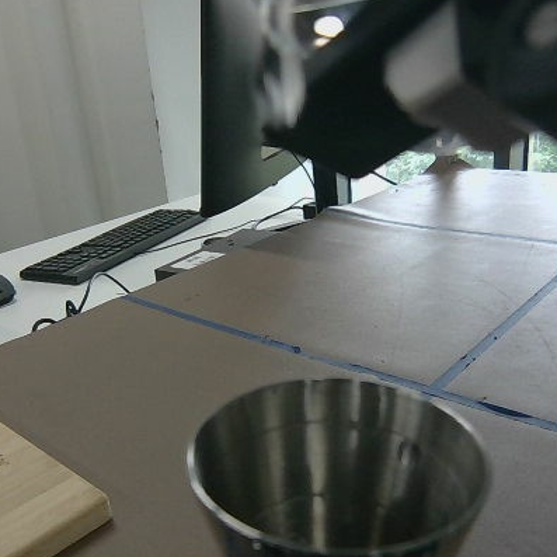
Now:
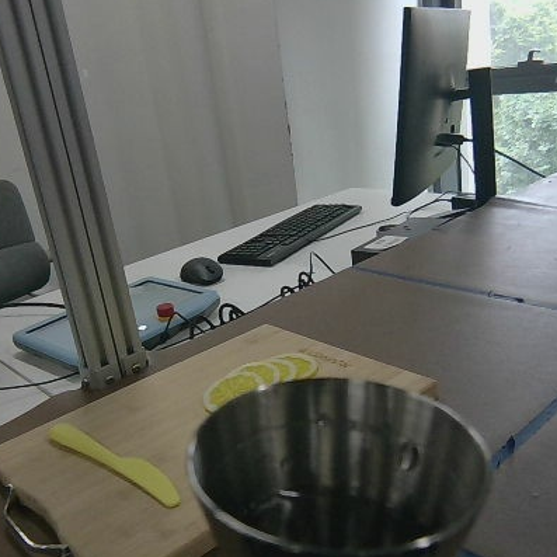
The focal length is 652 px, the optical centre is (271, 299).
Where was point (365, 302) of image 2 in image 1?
[109, 349]
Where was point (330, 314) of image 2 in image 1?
[54, 368]
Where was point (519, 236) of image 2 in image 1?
[336, 259]
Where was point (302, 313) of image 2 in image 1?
[18, 365]
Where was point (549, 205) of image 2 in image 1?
[385, 219]
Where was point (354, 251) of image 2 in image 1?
[157, 271]
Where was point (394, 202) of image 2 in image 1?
[203, 213]
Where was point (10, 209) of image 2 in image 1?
out of view
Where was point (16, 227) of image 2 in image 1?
out of view
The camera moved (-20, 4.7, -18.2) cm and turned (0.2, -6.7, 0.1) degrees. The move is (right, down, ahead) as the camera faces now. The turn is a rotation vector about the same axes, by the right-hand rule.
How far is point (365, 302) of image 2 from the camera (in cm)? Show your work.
Match in image 1: (109, 349)
Lens distortion: small
Corrected for the turn = (109, 349) rotated by (-0.2, 6.7, -0.1) degrees = (188, 350)
Parallax in x = 188 - 365 = -177 px
Pixels from centre = 188 - 271 = -83 px
Depth = (focal length * move right - pixels from centre * move ahead) / parallax = (652 * (-20) - (-83) * (-18.2)) / (-177) = (-13040 - 1510.6) / (-177) = -14550.6 / (-177) = 82.2 cm
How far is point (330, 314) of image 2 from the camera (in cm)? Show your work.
Match in image 1: (54, 368)
Lens distortion: small
Corrected for the turn = (54, 368) rotated by (-0.2, 6.7, -0.1) degrees = (136, 368)
Parallax in x = 136 - 330 = -194 px
Pixels from centre = 136 - 271 = -135 px
Depth = (focal length * move right - pixels from centre * move ahead) / parallax = (652 * (-20) - (-135) * (-18.2)) / (-194) = (-13040 - 2457) / (-194) = -15497 / (-194) = 79.9 cm
